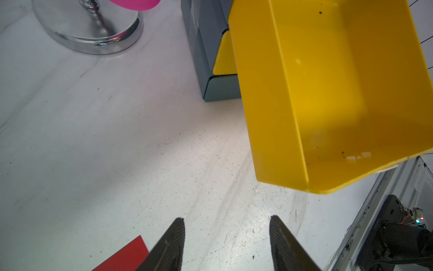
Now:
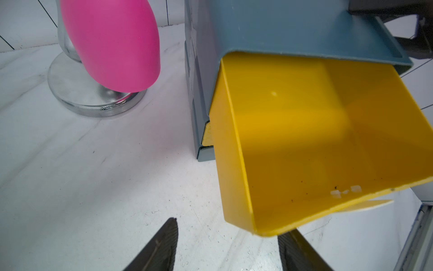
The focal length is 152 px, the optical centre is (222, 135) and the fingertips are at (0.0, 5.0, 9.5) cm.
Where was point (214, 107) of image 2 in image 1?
[238, 6]
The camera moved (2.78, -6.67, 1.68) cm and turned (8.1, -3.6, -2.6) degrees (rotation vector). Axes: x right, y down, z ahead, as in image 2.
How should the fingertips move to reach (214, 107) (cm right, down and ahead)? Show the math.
In image 1: (238, 6)
Lens distortion: small, but non-square pixels can throw off triangulation
Depth ≈ 12.3 cm
Right of the camera ≈ -0.6 cm
Down from the camera ≈ -2.1 cm
From the fingertips = (right, down, depth) − fingertips = (-0.6, -2.1, 12.3) − (0.0, 5.0, 9.5) = (-0.6, -7.1, 2.8) cm
Between the fingers? no
